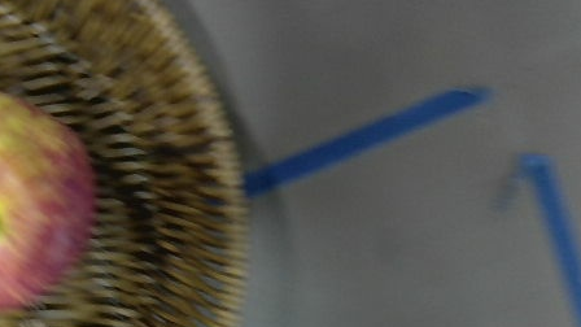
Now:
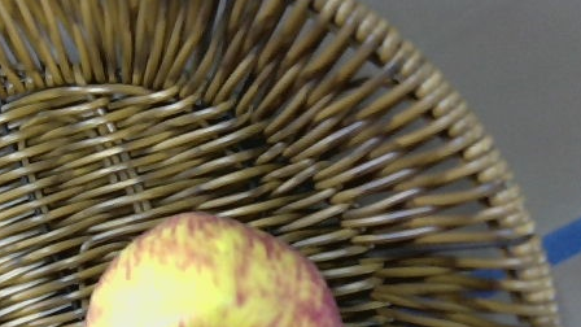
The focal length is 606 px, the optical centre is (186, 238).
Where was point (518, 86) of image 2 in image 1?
[259, 41]
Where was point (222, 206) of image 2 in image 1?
[41, 104]
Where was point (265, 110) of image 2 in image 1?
[73, 32]
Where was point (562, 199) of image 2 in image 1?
[286, 131]
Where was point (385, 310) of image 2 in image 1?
[153, 198]
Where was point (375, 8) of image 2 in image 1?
out of view
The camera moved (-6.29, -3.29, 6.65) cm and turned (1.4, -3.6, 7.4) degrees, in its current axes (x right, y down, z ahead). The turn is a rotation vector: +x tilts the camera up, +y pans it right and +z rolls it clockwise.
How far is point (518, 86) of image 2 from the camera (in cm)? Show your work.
Match in image 1: (259, 41)
Lens distortion: small
Without the rotation = (259, 41) rotated by (-1.4, 3.6, -7.4) degrees = (272, 45)
Disparity in x = 272 - 518 = -246 px
Pixels from centre = 272 - 186 = 86 px
Depth = (focal length * move right - pixels from centre * move ahead) / disparity = (606 * (-6.29) - 86 * 6.65) / (-246) = (-3811.74 - 571.9) / (-246) = -4383.64 / (-246) = 17.8 cm
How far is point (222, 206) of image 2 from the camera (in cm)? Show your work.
Match in image 1: (41, 104)
Lens distortion: small
Without the rotation = (41, 104) rotated by (-1.4, 3.6, -7.4) degrees = (66, 138)
Disparity in x = 66 - 222 = -156 px
Pixels from centre = 66 - 186 = -120 px
Depth = (focal length * move right - pixels from centre * move ahead) / disparity = (606 * (-6.29) - (-120) * 6.65) / (-156) = (-3811.74 - (-798)) / (-156) = -3013.74 / (-156) = 19.3 cm
